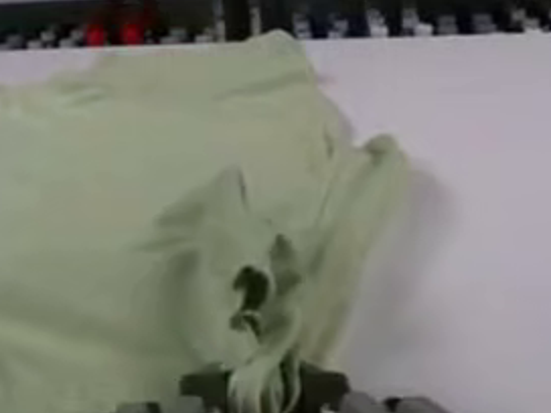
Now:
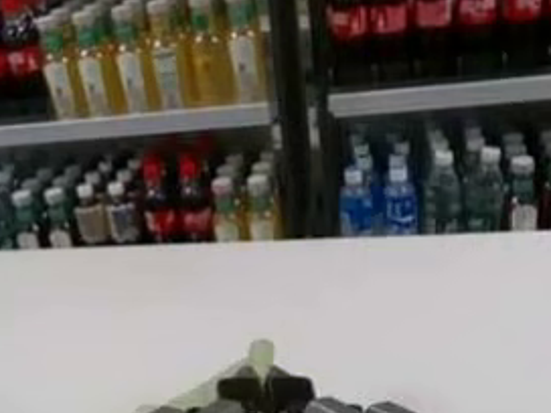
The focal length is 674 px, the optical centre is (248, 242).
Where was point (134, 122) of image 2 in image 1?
out of view
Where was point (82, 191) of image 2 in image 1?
hidden
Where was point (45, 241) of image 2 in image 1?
out of view
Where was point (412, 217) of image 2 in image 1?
hidden
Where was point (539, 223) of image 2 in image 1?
hidden
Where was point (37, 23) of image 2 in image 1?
out of view
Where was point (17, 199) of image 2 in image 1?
out of view
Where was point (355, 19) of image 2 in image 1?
out of view
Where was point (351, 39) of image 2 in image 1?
out of view
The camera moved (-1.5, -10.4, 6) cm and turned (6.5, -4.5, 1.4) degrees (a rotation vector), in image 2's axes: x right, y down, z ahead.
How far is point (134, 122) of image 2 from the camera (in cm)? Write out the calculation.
Match in image 1: out of view, so can't triangulate
Estimated depth ≈ 126.4 cm
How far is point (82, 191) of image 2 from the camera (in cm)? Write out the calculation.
Match in image 1: hidden, so can't triangulate
Estimated depth ≈ 137.0 cm
